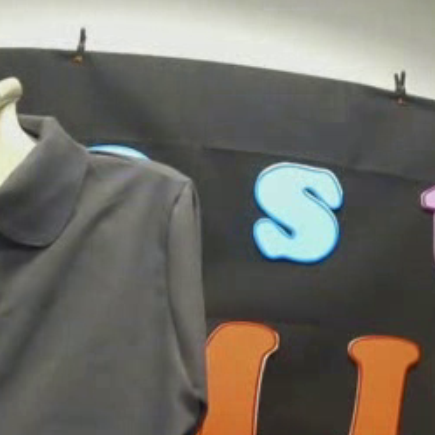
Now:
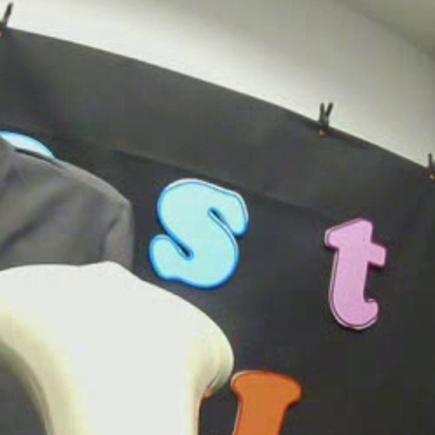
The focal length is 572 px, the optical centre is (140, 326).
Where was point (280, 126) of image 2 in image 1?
[359, 101]
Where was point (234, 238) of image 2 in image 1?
[332, 212]
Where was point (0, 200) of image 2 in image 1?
[83, 191]
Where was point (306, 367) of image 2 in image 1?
[421, 328]
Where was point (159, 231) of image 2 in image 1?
[260, 215]
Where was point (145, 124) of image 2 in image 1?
[230, 119]
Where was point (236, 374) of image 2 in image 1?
[350, 342]
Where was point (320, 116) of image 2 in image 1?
[396, 85]
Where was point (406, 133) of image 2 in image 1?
out of view
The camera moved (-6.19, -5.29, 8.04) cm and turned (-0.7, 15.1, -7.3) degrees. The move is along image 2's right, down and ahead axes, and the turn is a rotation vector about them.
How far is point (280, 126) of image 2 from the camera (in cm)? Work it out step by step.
Match in image 1: (359, 101)
Lens distortion: too large to triangulate
Estimated depth ≈ 135.5 cm
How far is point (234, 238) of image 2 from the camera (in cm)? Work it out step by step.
Match in image 1: (332, 212)
Lens distortion: too large to triangulate
Estimated depth ≈ 121.7 cm
